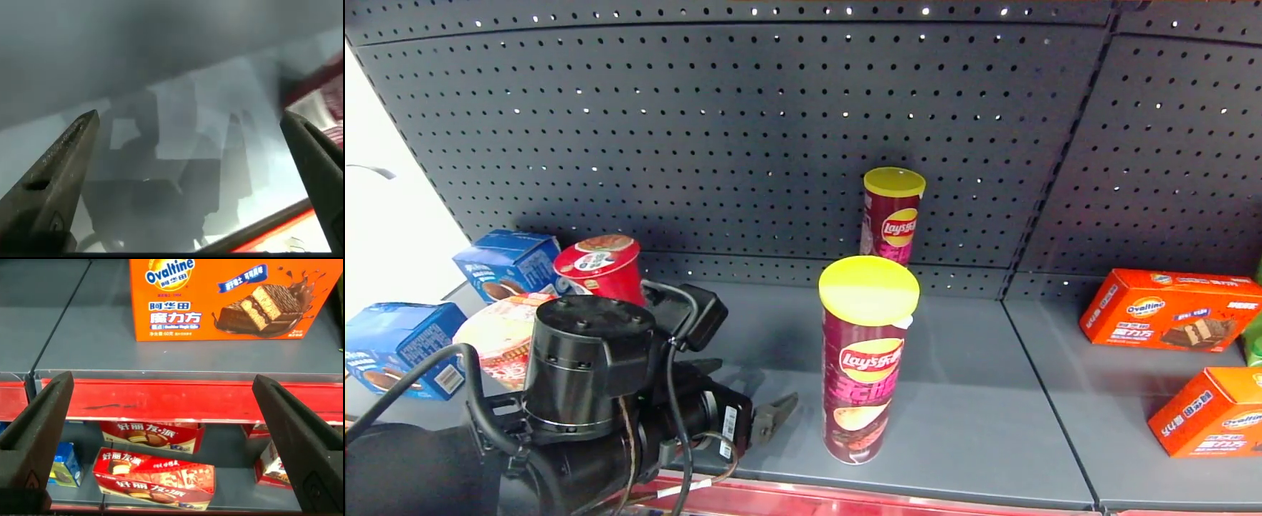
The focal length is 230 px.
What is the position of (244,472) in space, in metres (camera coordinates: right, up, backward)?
(0.176, -0.210, -0.592)

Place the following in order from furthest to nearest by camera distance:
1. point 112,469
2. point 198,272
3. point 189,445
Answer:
point 189,445
point 112,469
point 198,272

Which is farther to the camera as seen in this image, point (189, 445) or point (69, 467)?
point (189, 445)

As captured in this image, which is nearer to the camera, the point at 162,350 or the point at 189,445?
the point at 162,350

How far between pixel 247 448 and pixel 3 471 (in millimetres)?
637

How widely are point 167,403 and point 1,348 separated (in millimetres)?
187

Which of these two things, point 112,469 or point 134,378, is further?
point 112,469

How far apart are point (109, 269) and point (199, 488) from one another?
432mm

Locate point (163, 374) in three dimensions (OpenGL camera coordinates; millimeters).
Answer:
(-8, 13, -220)

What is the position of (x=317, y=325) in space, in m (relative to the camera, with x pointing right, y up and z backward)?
(0.165, 0.071, -0.281)

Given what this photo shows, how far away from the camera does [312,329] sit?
27.5cm

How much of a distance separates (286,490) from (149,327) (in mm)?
535

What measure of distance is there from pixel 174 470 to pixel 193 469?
0.039 meters

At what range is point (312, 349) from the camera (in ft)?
0.822

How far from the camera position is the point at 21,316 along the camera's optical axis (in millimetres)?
273

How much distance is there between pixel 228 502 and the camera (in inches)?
21.50

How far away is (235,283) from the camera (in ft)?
0.685

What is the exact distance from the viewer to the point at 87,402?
213 mm

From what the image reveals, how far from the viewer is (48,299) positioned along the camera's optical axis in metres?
0.303

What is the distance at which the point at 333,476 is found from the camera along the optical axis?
0.239 feet

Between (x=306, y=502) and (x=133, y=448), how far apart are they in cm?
56.4

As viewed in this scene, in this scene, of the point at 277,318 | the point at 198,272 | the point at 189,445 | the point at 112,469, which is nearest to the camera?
the point at 198,272

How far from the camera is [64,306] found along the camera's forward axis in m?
0.291
